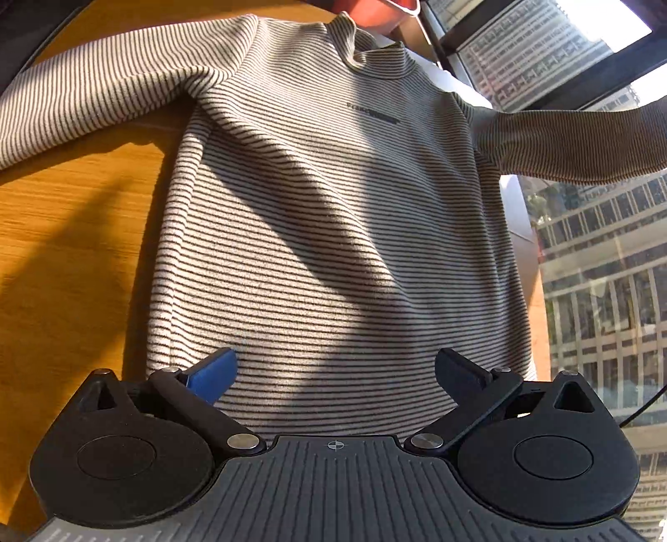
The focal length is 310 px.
[request] Could you estimate how far the surface at (274, 375) is from the camera, in cm? Round it. Just the number.
[reply] 16
[request] Camera-to-surface at (299, 244) range, in cm? Round it. Just the number.
[reply] 19
[request] checking depth order, the surface at (535, 491) or the surface at (286, 330) nearer the camera?
[reply] surface at (535, 491)
